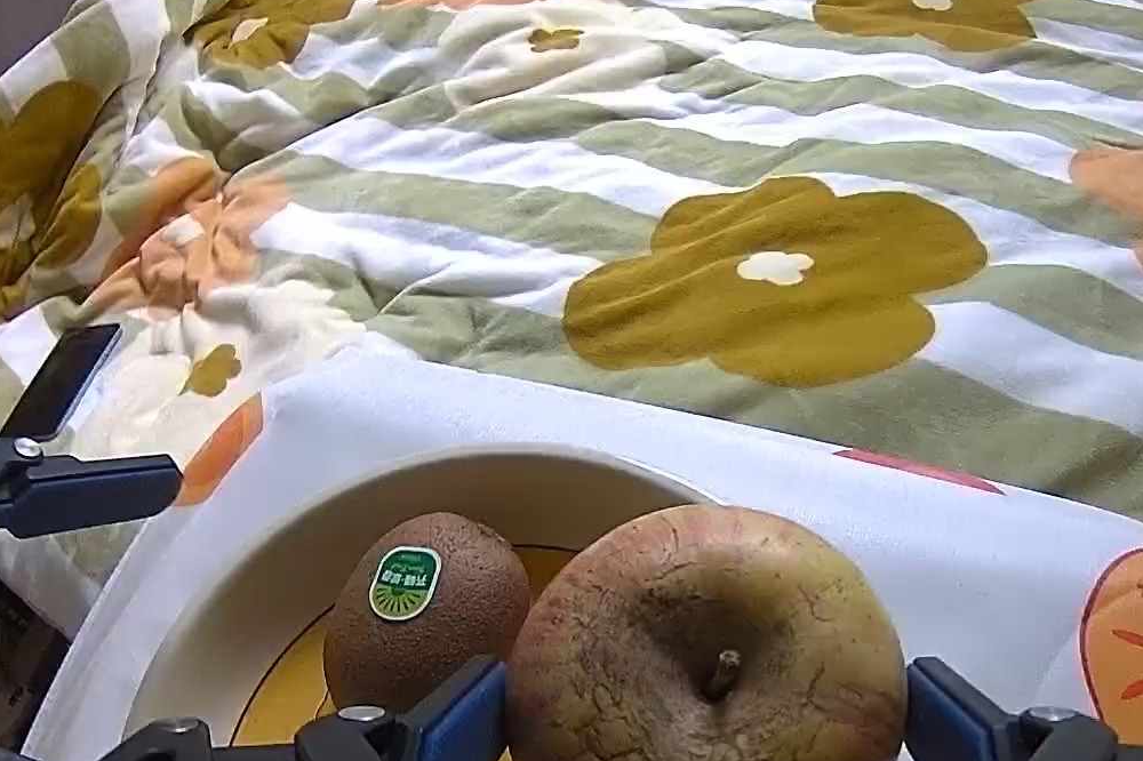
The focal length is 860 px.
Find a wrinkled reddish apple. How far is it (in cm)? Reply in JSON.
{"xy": [703, 706], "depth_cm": 12.1}
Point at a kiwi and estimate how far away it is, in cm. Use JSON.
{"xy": [392, 645], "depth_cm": 19.8}
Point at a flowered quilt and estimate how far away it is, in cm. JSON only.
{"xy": [1129, 253], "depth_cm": 59.9}
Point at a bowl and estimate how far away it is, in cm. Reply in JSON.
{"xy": [240, 661], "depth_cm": 22.3}
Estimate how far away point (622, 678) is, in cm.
12.1
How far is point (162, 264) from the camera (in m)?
0.71
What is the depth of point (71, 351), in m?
0.64
